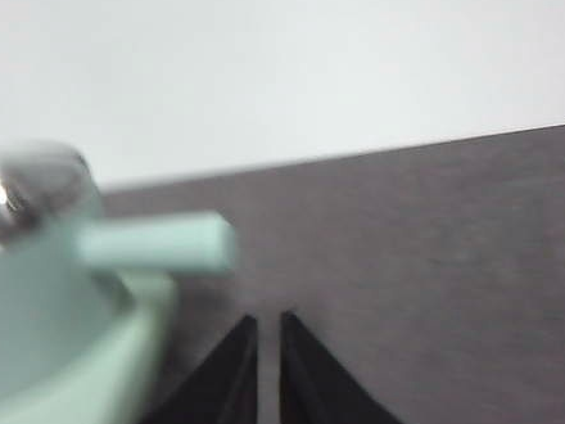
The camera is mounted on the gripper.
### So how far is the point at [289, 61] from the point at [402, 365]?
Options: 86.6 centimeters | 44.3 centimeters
44.3 centimeters

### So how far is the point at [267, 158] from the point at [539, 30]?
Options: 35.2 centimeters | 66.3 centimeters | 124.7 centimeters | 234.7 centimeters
35.2 centimeters

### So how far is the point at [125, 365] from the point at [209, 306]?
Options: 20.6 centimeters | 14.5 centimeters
14.5 centimeters

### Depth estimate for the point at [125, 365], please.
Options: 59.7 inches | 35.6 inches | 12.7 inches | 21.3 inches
12.7 inches

